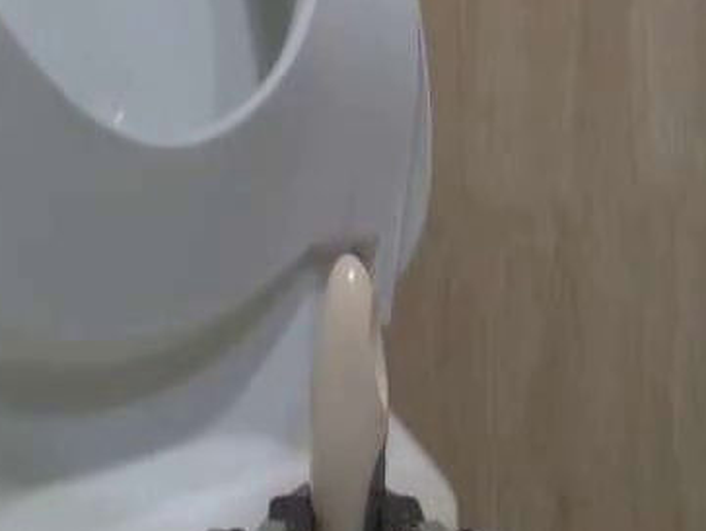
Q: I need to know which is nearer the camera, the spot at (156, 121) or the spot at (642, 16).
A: the spot at (156, 121)
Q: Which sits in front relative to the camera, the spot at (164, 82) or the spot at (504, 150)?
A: the spot at (164, 82)
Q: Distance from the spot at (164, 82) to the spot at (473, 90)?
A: 44 cm
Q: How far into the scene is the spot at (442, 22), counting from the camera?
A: 72 cm
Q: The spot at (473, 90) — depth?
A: 70 cm
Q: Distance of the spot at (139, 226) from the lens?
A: 25 cm
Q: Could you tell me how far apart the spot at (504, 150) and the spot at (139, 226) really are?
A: 50 cm
